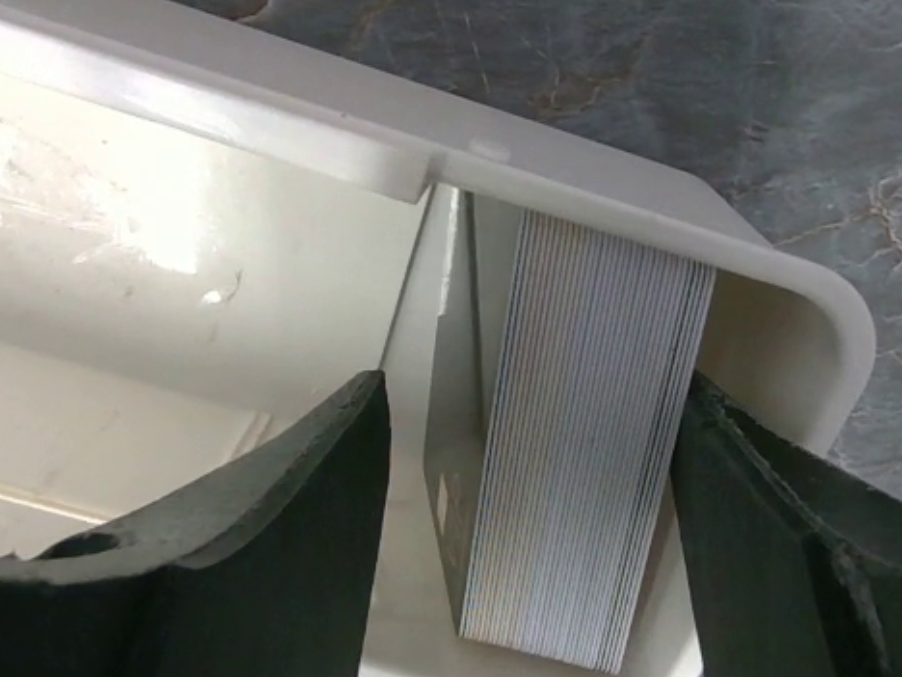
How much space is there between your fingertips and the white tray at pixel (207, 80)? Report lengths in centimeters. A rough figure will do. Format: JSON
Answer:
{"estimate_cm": 7}
